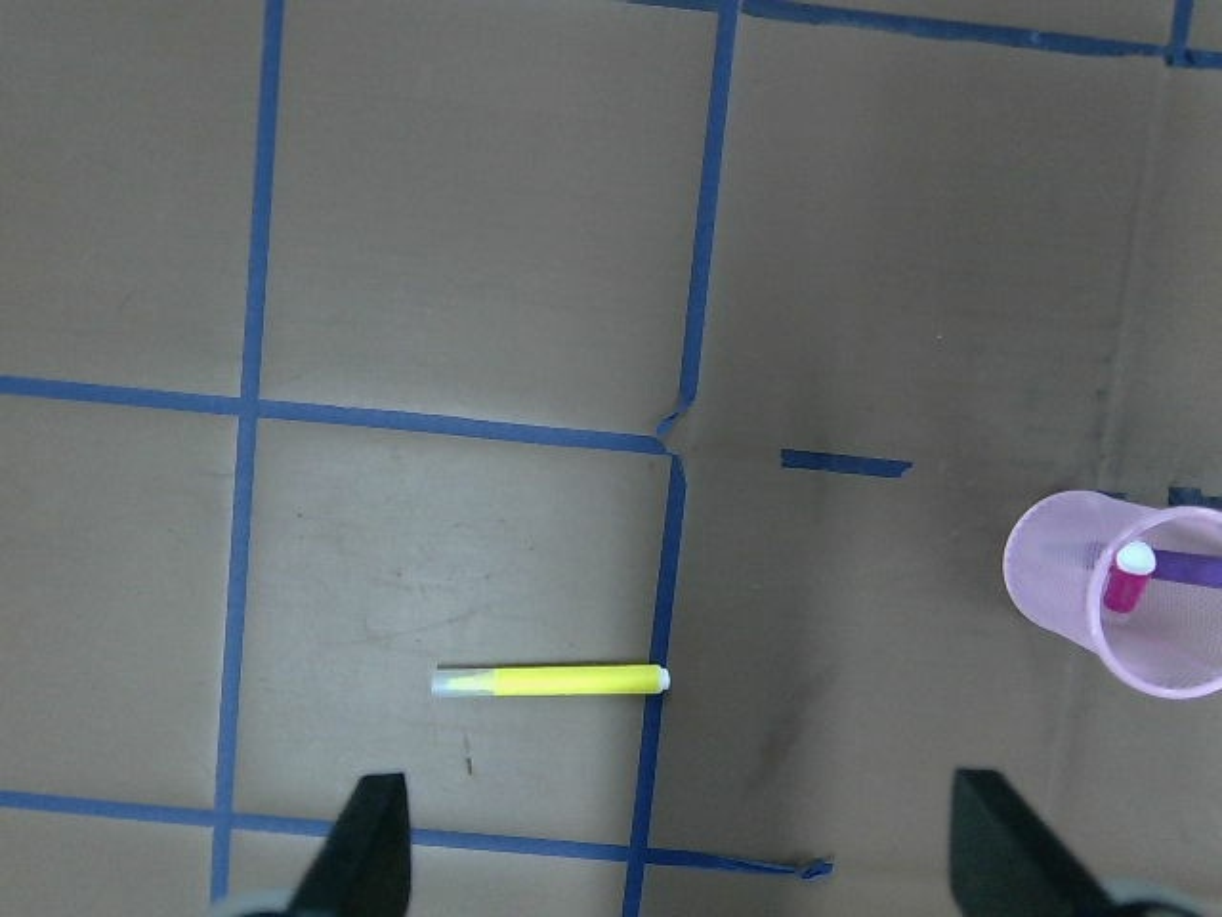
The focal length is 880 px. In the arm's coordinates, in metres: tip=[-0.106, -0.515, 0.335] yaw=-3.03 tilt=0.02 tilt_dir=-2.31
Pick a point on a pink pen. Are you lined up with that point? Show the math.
Pink pen: pixel (1131, 572)
Where the gripper would land: (627, 511)
Error right in the picture: about 0.229 m
Error up in the picture: about -0.018 m
Picture right, in the arm's axes = (cos(yaw), sin(yaw)) = (cos(-3.03), sin(-3.03)) = (-0.994, -0.111)
Picture up, in the arm's axes = (-sin(yaw), cos(yaw)) = (0.111, -0.994)
Move = error right * picture right + error up * picture up = 0.229 * (-0.994, -0.111) + (-0.018) * (0.111, -0.994) = (-0.230, -0.008) m
Target = tip + move = (-0.106, -0.515) + (-0.230, -0.008) = (-0.336, -0.523) m
Length of the move = sqrt((-0.230)^2 + (-0.008)^2) = 0.230 m
Lined up (within 0.02 m)? 0.230 >= 0.02, so no
